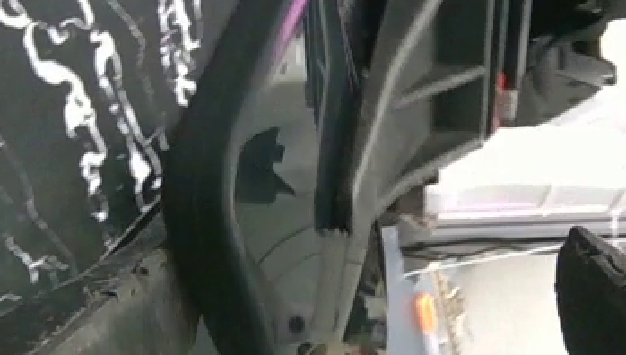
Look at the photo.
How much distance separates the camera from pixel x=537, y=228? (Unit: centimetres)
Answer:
It's roughly 83.6 cm from the lens.
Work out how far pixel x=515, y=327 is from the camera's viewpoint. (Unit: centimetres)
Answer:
Somewhere near 115.9 cm.
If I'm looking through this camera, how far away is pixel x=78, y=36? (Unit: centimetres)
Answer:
Roughly 45.4 cm from the viewpoint.
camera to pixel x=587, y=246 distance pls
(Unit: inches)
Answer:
Depth: 4.9 in.
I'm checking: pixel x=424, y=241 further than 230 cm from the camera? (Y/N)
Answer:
N
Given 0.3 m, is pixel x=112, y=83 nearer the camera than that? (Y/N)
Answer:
N
